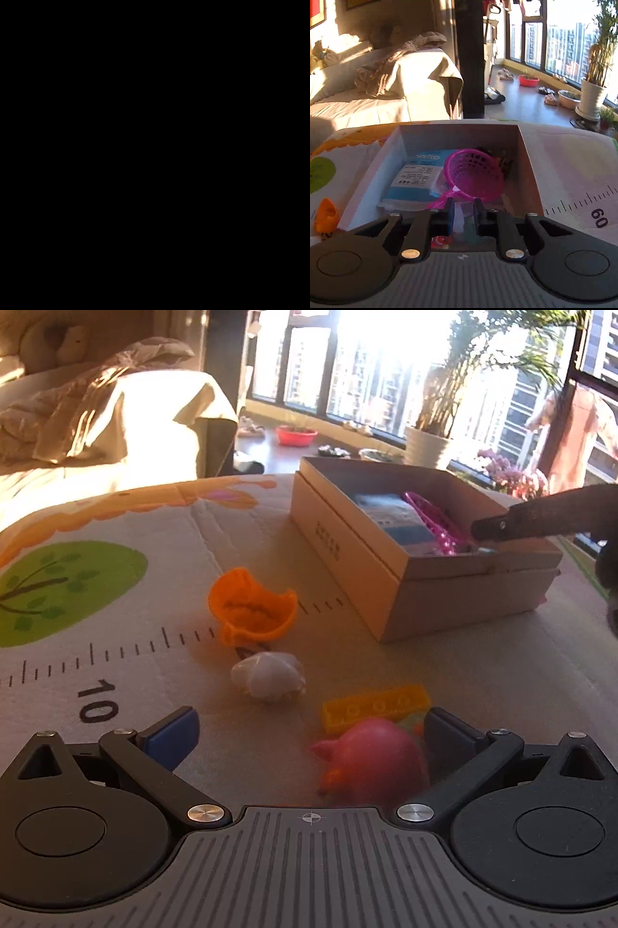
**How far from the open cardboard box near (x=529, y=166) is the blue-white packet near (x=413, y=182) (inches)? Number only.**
5.4

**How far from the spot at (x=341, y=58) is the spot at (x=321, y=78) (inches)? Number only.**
10.2

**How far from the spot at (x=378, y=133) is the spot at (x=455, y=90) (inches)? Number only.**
22.3

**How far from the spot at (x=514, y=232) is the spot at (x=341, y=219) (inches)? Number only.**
6.2

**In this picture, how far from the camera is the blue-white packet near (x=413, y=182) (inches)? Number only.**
8.0

